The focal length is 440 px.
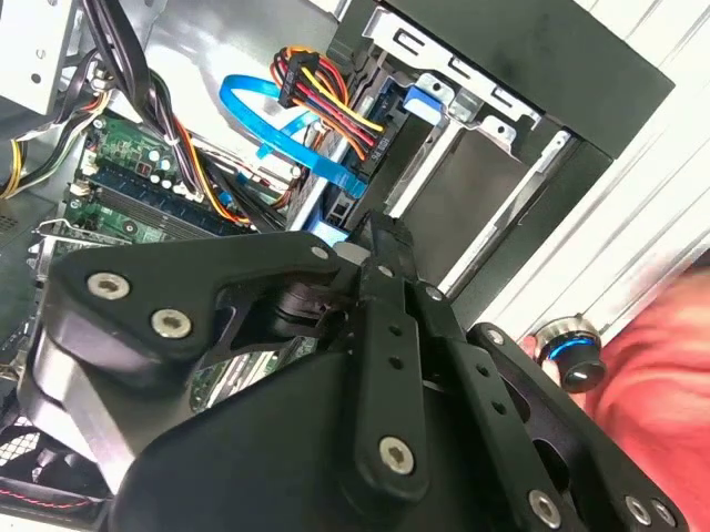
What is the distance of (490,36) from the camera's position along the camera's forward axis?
0.16 m

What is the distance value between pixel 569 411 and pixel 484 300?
0.12m

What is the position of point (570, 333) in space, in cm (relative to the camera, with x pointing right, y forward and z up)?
(22.3, 44.8, -7.2)

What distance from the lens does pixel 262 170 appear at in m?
0.32

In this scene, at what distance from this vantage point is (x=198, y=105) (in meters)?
0.34

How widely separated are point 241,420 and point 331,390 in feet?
0.06

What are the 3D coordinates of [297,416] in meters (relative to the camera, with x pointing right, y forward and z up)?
(-0.009, 0.072, -0.025)

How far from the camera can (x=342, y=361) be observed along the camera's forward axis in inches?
3.50

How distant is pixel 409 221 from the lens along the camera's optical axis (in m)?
0.37

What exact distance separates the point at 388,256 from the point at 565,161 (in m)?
0.10

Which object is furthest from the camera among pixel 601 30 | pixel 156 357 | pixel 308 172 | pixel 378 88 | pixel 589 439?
pixel 308 172

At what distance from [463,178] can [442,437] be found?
0.797ft

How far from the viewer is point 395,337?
9.2 cm

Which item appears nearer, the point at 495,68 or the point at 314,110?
the point at 495,68

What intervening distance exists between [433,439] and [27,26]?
0.656ft

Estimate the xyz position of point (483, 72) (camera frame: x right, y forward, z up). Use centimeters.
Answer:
(5.2, 17.4, 7.6)

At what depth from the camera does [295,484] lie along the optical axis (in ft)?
0.20

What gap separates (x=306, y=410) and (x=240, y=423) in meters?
0.01

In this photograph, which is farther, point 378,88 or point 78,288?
point 378,88

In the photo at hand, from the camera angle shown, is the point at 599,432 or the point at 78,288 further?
the point at 599,432

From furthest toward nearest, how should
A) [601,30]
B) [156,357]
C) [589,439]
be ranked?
[601,30] > [589,439] > [156,357]

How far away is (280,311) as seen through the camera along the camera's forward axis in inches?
4.46

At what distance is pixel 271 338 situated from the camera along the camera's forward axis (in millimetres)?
112
